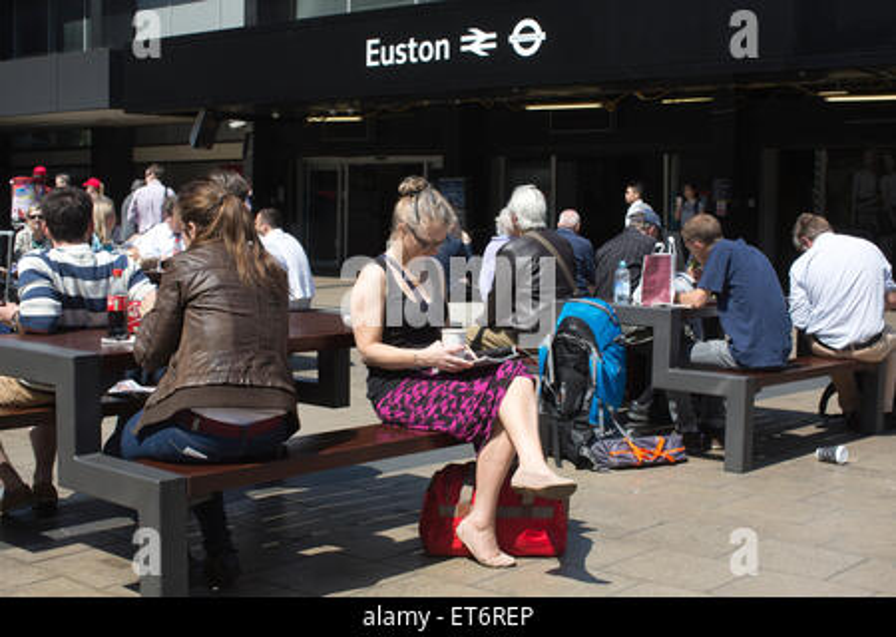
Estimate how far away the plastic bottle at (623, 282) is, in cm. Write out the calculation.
Endpoints: (622, 260), (622, 304)
Physical span: about 29.5 cm
Span in the image = 304 - 260 = 44 px
Focal length: about 1150 px
Depth = focal length * physical span / span in the image = 1150 * 29.5 / 44 = 771.0 cm
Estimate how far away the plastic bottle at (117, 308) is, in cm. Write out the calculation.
Endpoints: (116, 268), (117, 339)
Physical span: about 28.5 cm
Span in the image = sqrt((117 - 116)^2 + (339 - 268)^2) = 71 px
Depth = focal length * physical span / span in the image = 1150 * 28.5 / 71 = 461.6 cm
